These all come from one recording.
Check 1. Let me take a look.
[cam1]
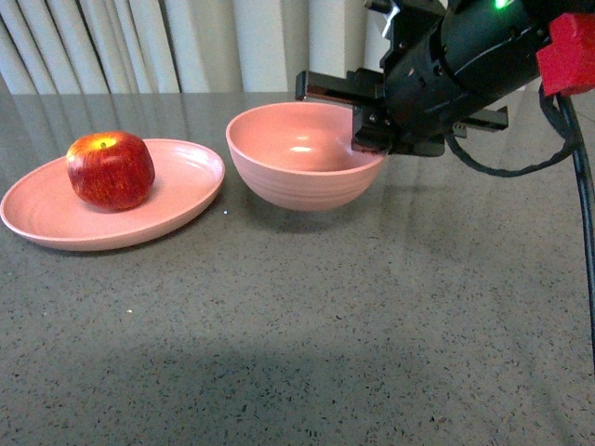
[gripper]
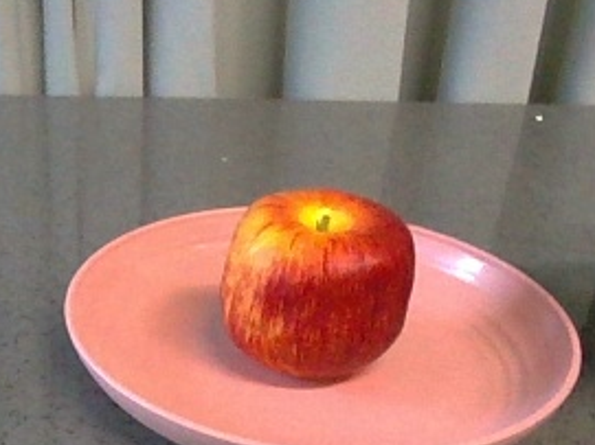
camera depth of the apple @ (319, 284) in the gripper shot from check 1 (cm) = 30.3
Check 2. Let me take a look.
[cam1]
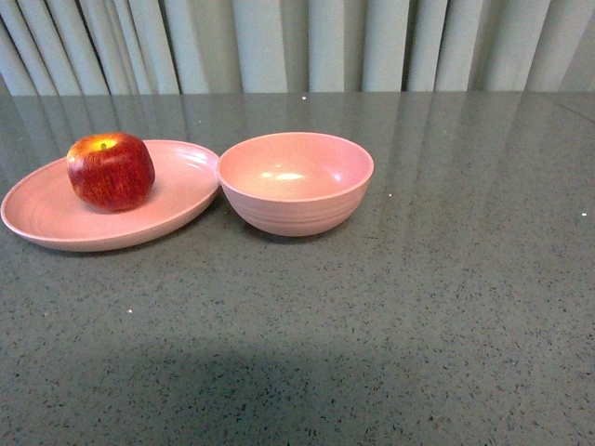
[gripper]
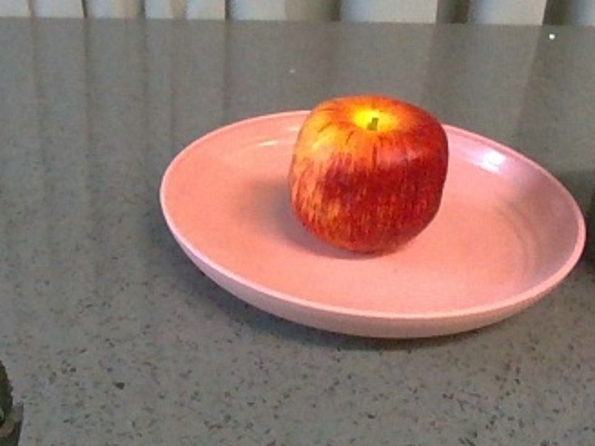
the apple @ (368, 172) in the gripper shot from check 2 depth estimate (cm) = 30.2
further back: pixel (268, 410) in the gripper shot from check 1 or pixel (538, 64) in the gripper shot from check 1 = pixel (538, 64) in the gripper shot from check 1
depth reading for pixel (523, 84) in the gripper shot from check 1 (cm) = 77.7
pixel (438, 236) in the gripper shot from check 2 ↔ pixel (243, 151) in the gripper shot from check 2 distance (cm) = 11.8
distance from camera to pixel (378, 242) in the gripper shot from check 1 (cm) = 31.6
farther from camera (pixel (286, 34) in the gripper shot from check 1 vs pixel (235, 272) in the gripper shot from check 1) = pixel (286, 34) in the gripper shot from check 1
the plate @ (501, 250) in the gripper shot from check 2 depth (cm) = 34.7
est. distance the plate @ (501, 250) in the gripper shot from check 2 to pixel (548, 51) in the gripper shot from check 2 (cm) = 38.2
